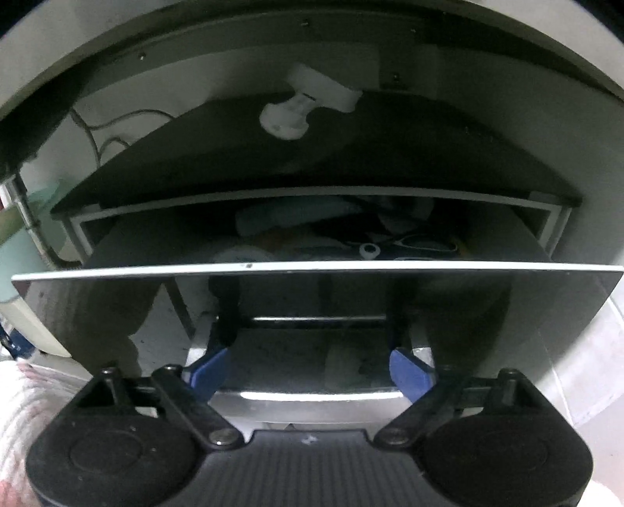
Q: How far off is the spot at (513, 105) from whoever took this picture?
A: About 9.2 inches.
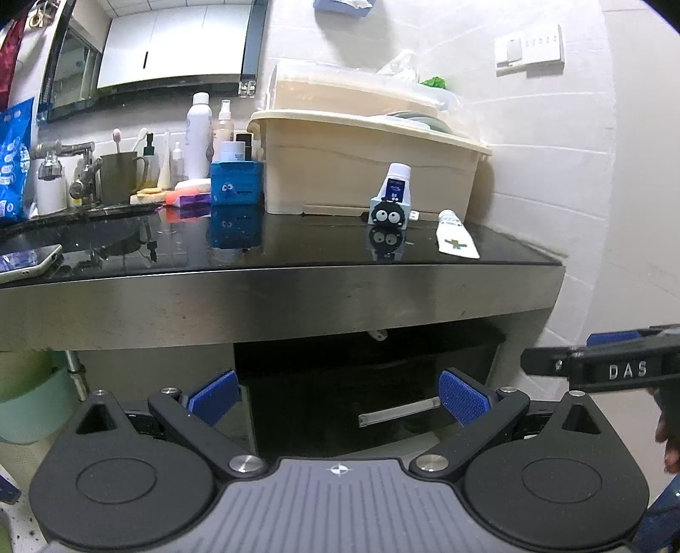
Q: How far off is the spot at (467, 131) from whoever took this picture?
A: About 22.7 inches.
